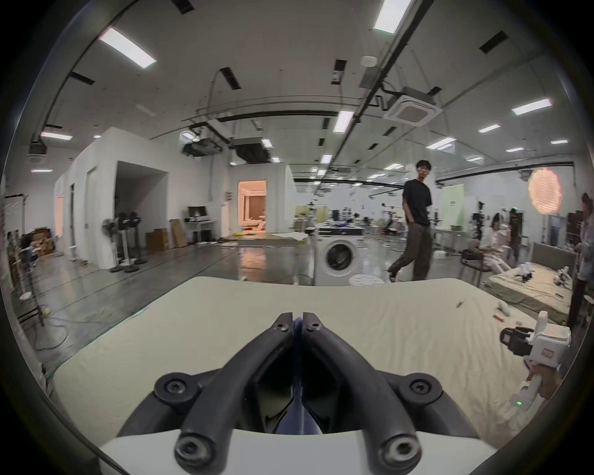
Question: Is the spot at pixel (305,143) at a shallower depth than the spot at pixel (256,285)?
Answer: Nope

Question: Please tell me the depth of the spot at pixel (333,193) as seen from the camera. I need it in metres.
Answer: 7.95 metres

Question: Please report the distance between the lens and the spot at pixel (239,302). I need it in metres.
Answer: 0.81 metres

Question: Which has the lower depth value, the spot at pixel (324,276) or the spot at pixel (281,283)?
Answer: The spot at pixel (324,276)

Question: What's the distance to the spot at pixel (221,153) from the camera position (metres)?
Answer: 5.88 metres

